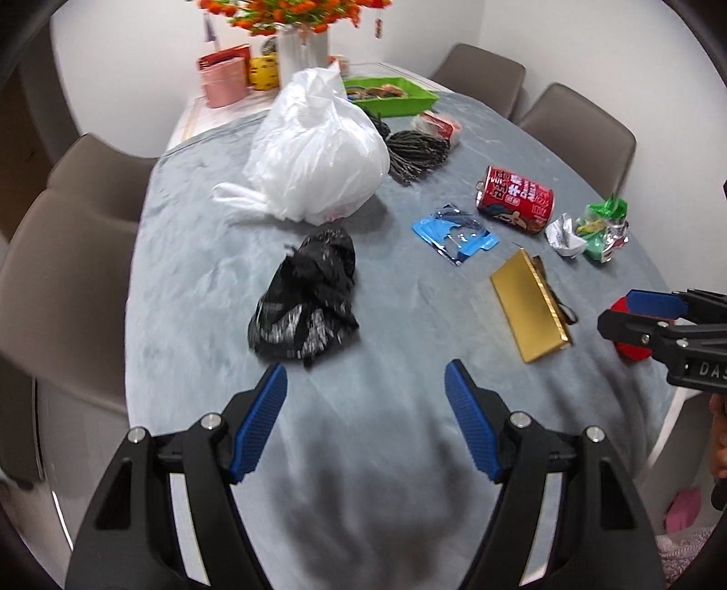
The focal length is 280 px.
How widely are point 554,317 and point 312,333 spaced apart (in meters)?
0.200

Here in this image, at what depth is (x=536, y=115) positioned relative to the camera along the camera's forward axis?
2.302 feet

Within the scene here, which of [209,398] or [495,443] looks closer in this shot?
[495,443]

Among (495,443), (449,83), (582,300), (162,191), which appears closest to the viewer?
(495,443)

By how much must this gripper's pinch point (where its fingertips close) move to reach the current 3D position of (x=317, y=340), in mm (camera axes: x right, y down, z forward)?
(-36, -1, 75)

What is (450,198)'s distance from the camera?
13.08 inches

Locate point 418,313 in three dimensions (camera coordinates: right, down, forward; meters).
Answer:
(0.047, 0.016, 0.246)

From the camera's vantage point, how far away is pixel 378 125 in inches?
13.73

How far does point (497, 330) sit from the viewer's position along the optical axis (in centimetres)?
23.8

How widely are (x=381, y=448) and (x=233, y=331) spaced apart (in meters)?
0.161

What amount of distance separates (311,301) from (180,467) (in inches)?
5.95

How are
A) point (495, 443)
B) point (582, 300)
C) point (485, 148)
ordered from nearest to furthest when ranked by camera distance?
point (495, 443)
point (582, 300)
point (485, 148)

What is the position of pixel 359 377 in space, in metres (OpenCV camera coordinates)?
(-0.005, 0.065, 0.214)

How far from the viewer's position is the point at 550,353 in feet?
0.735

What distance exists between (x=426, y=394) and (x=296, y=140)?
0.231 metres

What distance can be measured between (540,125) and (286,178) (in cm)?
98.5

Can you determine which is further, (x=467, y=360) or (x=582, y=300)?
(x=582, y=300)

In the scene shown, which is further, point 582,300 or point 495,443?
point 582,300

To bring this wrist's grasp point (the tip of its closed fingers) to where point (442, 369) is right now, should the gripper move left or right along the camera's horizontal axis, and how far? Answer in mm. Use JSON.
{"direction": "right", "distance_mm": 63}

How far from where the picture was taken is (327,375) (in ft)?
0.703

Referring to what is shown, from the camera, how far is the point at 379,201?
323mm

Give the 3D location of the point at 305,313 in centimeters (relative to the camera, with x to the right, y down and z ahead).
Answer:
(-4.5, 1.3, 20.2)

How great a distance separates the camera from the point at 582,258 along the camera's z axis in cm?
29.1

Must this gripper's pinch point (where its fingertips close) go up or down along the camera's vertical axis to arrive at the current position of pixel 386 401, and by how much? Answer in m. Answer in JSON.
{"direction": "down", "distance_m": 0.047}

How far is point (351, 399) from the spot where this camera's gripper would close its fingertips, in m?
0.088

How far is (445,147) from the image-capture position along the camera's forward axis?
0.330m

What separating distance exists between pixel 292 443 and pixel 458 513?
0.458 ft
